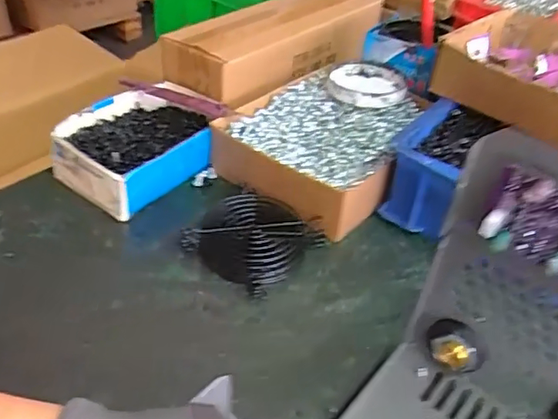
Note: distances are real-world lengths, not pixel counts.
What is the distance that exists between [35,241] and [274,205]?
208mm

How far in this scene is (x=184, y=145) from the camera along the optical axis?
51.4 centimetres

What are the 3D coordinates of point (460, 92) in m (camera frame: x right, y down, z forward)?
(0.174, -0.112, 0.527)

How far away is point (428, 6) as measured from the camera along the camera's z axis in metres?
0.601

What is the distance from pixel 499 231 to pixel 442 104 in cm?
28.5

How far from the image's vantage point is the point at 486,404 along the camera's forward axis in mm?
363

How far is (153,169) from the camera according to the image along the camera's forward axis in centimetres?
49.5

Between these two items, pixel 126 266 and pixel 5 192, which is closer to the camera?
pixel 126 266

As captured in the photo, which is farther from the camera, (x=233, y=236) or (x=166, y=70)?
(x=166, y=70)

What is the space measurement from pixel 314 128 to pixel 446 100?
0.136 m

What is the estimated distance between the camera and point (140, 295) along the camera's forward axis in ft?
1.408

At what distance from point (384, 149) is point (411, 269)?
136mm

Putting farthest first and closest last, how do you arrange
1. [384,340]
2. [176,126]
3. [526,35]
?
[526,35] > [176,126] > [384,340]

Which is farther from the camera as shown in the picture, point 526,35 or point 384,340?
point 526,35

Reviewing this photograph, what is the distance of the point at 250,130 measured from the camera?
55.2 cm

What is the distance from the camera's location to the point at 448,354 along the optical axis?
0.366 m

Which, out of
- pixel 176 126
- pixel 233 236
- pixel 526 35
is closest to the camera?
pixel 233 236

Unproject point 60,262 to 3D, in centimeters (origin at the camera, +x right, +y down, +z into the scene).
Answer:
(-17.9, 4.3, 45.1)

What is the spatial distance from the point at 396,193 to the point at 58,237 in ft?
0.987

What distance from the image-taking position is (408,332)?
384 mm

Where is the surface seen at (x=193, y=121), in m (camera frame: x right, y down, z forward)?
(-0.088, -0.091, 0.571)

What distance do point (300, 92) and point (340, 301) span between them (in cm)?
26.1

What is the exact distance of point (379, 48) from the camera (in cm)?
62.7
